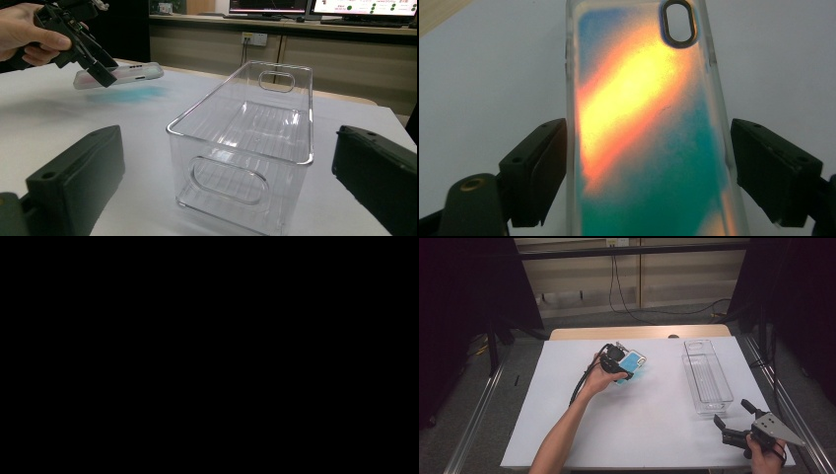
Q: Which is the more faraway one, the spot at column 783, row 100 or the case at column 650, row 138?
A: The spot at column 783, row 100
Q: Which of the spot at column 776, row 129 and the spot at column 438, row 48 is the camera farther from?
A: The spot at column 438, row 48
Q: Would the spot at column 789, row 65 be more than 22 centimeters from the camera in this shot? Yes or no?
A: No
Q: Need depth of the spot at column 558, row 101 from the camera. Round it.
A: Around 15 centimeters
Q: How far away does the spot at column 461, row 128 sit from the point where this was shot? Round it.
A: Around 15 centimeters
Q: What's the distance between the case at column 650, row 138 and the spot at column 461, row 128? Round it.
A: Around 14 centimeters
